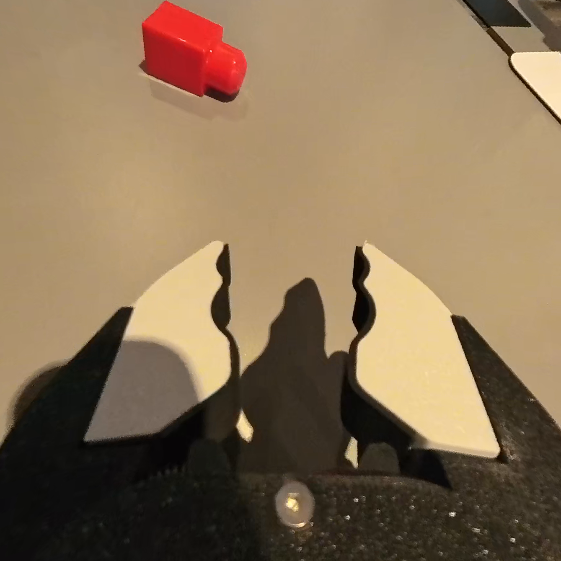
Estimate the camera's range to the grey table at (x=21, y=169). Give it in cm.
17.1
Checking: how far is point (x=32, y=318) from the grey table at (x=21, y=169), in cm?
7.9
Find the depth of point (x=285, y=263). Give it in cm.
18.7
Quick check: how far is point (x=457, y=18) from point (x=344, y=296), in cm?
40.9
